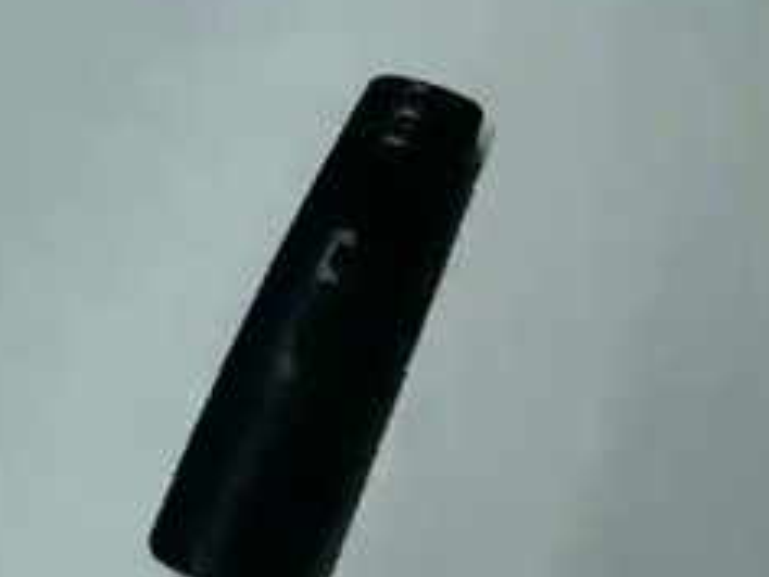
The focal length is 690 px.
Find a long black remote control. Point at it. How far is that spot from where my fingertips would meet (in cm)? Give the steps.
Where the fingertips would meet: at (416, 562), depth ≈ 12.4 cm
Long black remote control: at (268, 484), depth ≈ 15.9 cm
Forward = object depth − fingertip depth = 15.9 − 12.4 = 3.5 cm
Right of the fingertips ≈ -3.6 cm
Down from the fingertips ≈ -0.5 cm
Straight-line distance = √(forward² + right² + down²) = √(3.5² + (-3.6)² + (-0.5)²) = 5.0 cm
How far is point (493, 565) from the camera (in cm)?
17.1
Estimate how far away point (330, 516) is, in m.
0.16
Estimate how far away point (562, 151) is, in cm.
22.9
